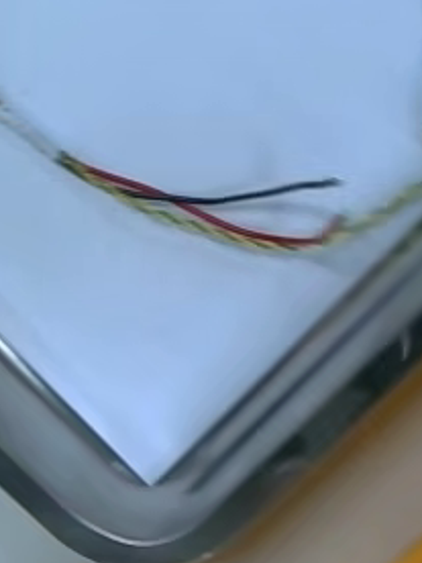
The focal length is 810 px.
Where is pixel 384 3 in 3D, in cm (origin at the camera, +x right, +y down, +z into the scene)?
(4.6, -7.3, 21.9)

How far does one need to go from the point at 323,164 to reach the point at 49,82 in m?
0.08

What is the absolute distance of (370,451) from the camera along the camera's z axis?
0.24 m

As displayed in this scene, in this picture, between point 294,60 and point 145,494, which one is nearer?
point 294,60

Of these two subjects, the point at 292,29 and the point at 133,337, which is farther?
the point at 133,337

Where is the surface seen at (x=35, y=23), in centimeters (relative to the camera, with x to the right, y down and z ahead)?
(-5.1, -7.4, 23.8)

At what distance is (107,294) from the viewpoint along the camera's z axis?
248mm

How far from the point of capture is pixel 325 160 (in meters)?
0.23

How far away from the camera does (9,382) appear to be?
25.0 cm

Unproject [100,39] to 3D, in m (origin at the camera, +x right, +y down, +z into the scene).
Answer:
(-0.031, -0.069, 0.236)

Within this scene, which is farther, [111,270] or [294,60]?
[111,270]

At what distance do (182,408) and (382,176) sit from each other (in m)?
0.09

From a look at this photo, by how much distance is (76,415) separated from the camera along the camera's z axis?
0.26 metres

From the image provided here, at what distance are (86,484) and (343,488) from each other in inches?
3.12

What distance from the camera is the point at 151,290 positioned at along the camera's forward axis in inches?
9.64

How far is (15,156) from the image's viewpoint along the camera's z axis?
246 mm

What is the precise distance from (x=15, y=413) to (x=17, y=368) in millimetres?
18

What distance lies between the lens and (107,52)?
236mm

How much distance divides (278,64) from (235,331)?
0.08 metres

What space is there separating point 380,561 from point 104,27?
0.594 ft

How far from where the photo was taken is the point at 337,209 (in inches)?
9.06
